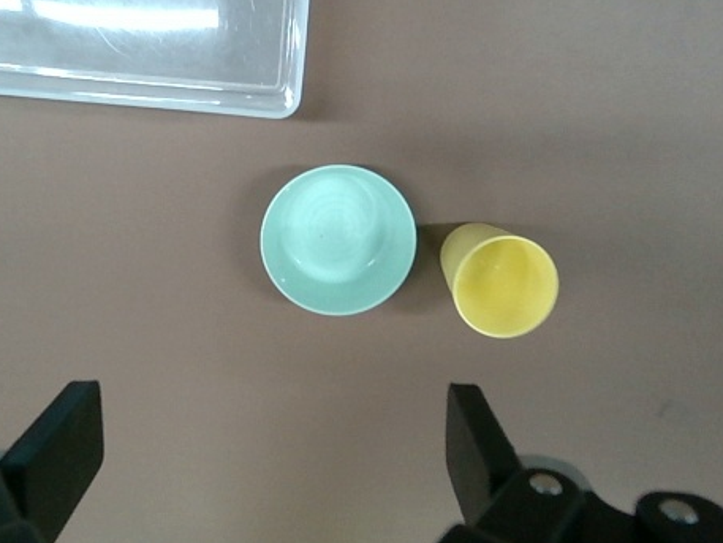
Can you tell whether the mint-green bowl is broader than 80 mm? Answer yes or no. Yes.
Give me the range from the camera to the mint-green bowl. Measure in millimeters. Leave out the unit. 511
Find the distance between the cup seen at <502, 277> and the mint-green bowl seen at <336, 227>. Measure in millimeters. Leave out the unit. 142
